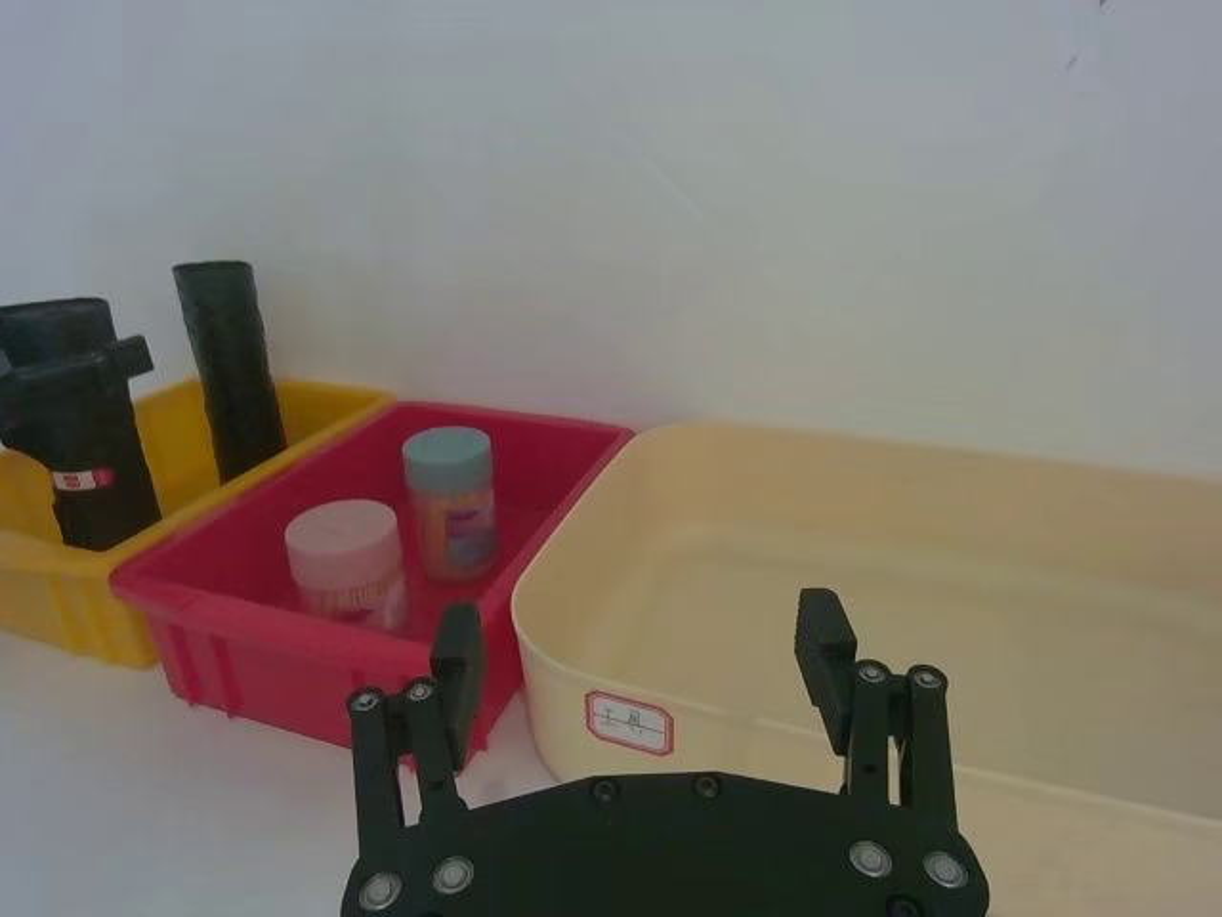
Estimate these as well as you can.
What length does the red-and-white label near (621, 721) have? 3.1 centimetres
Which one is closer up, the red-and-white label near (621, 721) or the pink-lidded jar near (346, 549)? The red-and-white label
